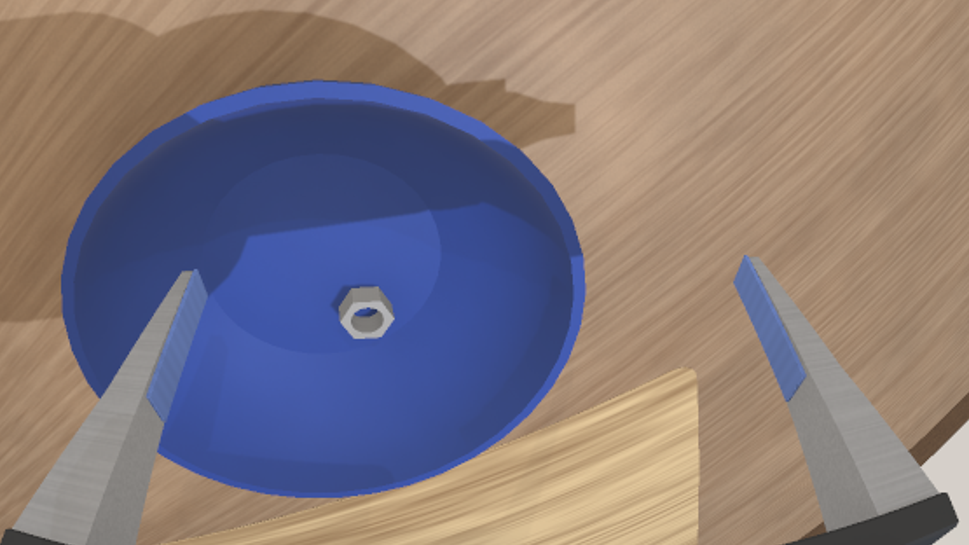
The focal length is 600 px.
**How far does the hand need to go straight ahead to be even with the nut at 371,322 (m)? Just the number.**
0.031

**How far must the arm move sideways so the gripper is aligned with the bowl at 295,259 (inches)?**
1.7 left

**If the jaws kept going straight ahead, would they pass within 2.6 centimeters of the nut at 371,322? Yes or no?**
no

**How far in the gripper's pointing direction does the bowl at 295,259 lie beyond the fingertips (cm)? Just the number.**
3.4

